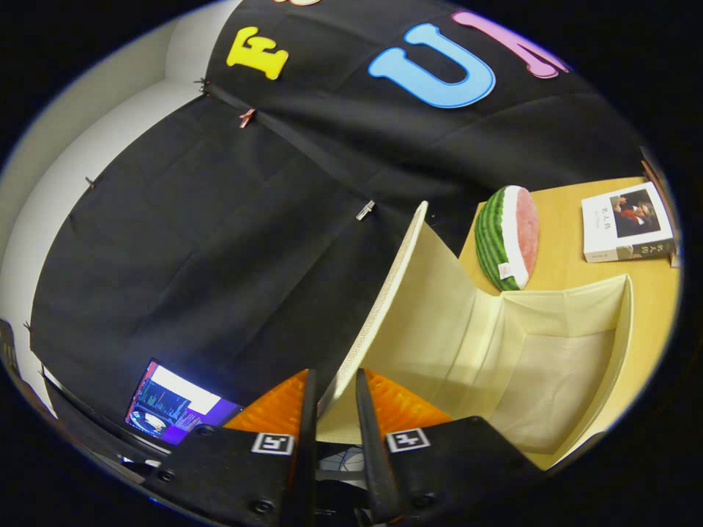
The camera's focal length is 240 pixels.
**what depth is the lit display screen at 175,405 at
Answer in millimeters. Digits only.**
512

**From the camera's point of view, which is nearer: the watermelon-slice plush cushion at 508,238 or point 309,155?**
watermelon-slice plush cushion at 508,238

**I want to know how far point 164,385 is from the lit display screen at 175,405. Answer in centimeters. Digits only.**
10.4

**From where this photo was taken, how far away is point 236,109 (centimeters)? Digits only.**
81.5

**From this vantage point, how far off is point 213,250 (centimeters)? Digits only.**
77.0

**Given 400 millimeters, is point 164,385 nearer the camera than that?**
no

